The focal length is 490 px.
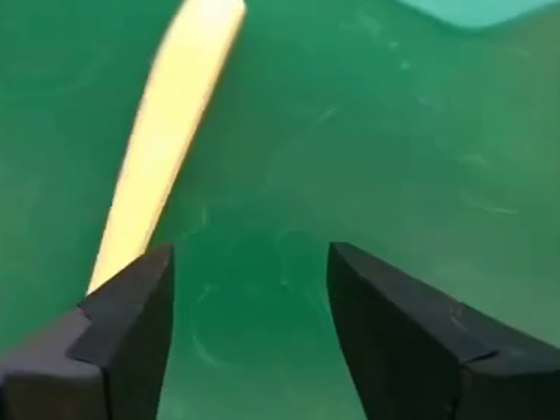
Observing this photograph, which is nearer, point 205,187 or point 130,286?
point 130,286

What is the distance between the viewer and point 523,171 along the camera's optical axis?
0.171 metres

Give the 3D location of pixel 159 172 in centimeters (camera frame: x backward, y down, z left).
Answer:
(-14.4, -1.1, 3.7)

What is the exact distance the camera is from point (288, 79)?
163mm

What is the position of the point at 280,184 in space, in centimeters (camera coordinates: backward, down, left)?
(-16.1, -0.8, 0.0)

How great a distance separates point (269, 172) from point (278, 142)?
0.034 ft

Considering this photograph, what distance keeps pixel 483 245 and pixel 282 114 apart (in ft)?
0.256

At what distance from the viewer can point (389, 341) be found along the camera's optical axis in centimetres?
8.3

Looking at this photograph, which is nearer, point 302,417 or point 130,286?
point 130,286

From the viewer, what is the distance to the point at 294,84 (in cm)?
16.3

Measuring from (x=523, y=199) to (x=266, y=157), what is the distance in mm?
86

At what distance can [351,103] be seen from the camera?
0.540ft

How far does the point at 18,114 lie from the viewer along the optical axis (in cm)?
15.2

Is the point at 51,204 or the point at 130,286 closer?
the point at 130,286

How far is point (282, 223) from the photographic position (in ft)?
0.528

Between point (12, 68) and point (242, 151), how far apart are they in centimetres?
8.3

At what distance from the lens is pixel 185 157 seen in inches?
6.22
